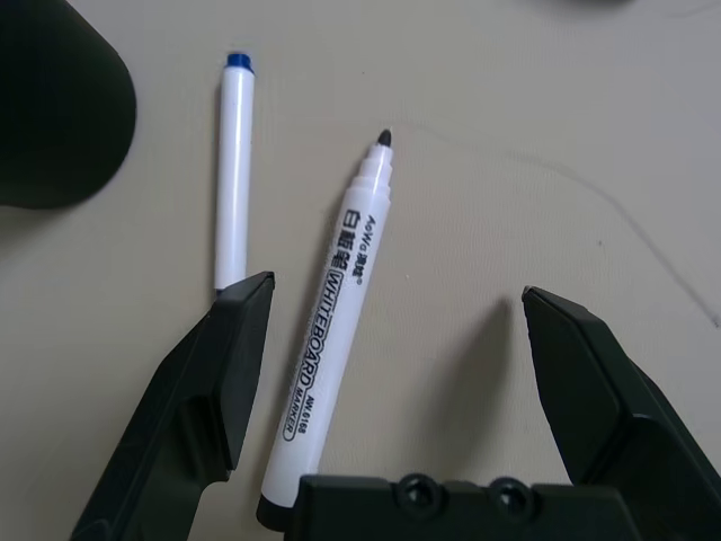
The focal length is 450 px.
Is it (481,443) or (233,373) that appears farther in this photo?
(481,443)

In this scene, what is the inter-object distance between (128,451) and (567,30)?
0.157 meters

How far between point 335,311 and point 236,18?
0.324 feet

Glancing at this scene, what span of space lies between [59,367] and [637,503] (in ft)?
0.513

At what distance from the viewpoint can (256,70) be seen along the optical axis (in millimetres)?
140

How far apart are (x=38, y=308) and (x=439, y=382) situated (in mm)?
128

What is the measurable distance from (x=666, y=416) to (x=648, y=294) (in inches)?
2.71

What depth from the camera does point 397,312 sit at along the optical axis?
13.5 cm

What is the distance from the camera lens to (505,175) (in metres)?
0.135

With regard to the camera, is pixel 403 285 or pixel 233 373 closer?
pixel 233 373

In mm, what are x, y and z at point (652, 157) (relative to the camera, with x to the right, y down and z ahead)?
(88, -35, 133)

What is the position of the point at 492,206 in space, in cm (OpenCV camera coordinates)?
(4.0, -2.0, 13.5)

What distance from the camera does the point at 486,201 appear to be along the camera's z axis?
0.135m

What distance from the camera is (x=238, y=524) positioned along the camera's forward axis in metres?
0.136

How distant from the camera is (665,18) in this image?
134mm

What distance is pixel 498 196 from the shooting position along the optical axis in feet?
0.442

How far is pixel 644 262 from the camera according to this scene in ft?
0.432

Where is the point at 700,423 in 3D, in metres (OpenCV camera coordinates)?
(0.099, 0.043, 0.129)

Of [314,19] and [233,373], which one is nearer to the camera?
[233,373]

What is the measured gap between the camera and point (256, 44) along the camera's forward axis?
0.141 metres

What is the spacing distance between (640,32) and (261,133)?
11.9 cm
